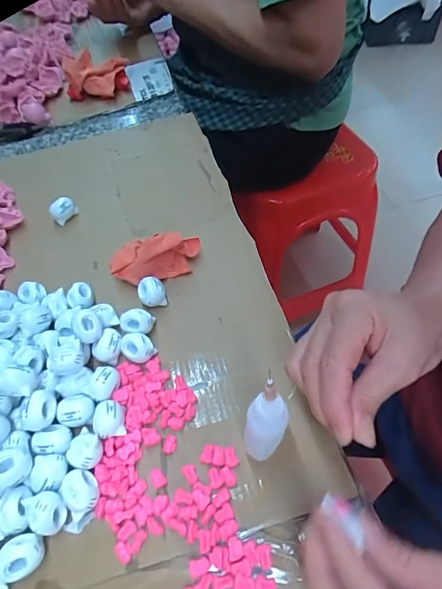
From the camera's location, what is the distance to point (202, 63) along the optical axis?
588 millimetres

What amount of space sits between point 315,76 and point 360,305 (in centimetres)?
41.3

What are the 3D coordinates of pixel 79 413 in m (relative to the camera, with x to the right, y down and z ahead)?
(-0.097, 0.082, 0.260)

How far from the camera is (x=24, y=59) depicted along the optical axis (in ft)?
1.661

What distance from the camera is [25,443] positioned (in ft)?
0.808

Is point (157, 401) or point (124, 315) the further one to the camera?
point (124, 315)

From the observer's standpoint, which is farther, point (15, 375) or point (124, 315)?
point (124, 315)

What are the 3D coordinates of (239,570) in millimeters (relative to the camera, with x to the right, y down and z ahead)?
(11, 158, 217)

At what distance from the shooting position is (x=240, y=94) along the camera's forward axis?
57.7 cm

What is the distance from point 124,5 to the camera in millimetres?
584

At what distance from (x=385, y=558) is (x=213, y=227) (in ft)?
0.934

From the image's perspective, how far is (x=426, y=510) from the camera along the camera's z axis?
13.22 inches

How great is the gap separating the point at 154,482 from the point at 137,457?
0.066 feet

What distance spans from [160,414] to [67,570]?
4.02 inches

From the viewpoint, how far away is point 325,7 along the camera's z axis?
434mm

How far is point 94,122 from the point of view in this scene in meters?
0.491

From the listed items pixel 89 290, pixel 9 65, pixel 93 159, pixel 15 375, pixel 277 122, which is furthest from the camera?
pixel 277 122

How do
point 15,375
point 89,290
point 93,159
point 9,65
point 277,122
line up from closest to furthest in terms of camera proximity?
point 15,375, point 89,290, point 93,159, point 9,65, point 277,122

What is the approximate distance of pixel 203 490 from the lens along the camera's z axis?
0.774ft

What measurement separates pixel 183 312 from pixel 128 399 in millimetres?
87

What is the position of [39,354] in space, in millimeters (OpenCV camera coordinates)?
(-132, 43, 275)

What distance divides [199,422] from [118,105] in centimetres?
44.1

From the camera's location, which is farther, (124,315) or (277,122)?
(277,122)
